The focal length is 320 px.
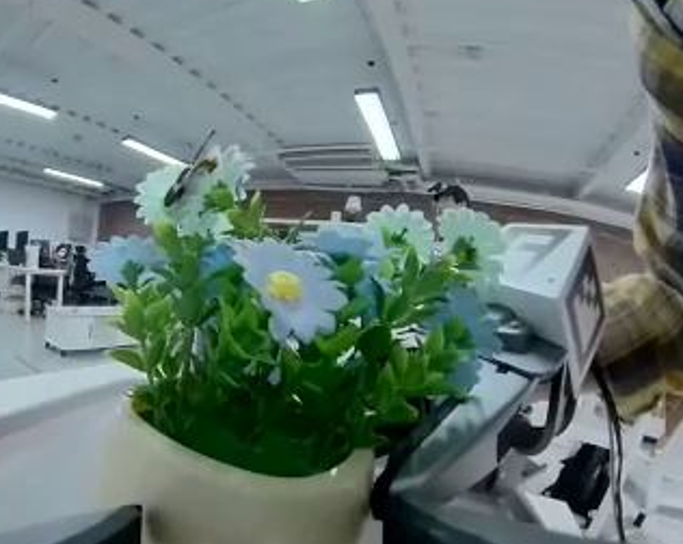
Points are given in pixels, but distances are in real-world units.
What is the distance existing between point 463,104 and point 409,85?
1.879 feet

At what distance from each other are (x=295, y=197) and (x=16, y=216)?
4.367m

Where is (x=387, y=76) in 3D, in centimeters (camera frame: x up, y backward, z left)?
(169.8, -282.6, -45.0)

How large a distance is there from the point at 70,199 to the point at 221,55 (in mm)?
3702

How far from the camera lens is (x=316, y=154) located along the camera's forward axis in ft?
14.384

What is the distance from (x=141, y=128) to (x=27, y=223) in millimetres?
2534

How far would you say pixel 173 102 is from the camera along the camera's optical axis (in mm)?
3168

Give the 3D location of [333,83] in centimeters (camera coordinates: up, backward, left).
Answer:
(175.8, -300.1, 1.1)

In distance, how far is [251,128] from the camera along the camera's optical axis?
12.512 ft

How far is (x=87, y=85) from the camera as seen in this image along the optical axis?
2596mm

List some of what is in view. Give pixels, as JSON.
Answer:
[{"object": "pot", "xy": [251, 542]}]

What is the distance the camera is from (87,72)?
2.414 meters

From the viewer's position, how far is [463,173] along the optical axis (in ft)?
15.029

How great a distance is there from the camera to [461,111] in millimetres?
3233

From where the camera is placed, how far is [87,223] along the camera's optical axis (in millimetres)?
4173
